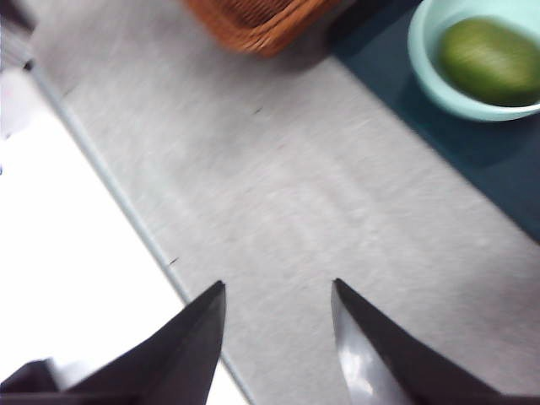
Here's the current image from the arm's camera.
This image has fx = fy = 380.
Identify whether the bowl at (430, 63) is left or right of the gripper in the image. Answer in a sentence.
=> For alignment with the bowl at (430, 63), the direction of travel is right.
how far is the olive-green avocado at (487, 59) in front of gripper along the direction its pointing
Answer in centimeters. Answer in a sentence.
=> The axial distance from the jaws to the olive-green avocado at (487, 59) is 19.1 centimeters.
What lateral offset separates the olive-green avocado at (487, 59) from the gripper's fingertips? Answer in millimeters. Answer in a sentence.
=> The lateral move that lines the hand up with the olive-green avocado at (487, 59) is 152 millimeters to the right.
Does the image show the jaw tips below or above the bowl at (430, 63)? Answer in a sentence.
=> In the image, the jaw tips are below the bowl at (430, 63).
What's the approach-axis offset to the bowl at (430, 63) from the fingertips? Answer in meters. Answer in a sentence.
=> The gripper's remaining advance to be level with the bowl at (430, 63) is 0.224 meters.
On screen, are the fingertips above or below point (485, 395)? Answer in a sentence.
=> The fingertips appear above point (485, 395) in the photo.
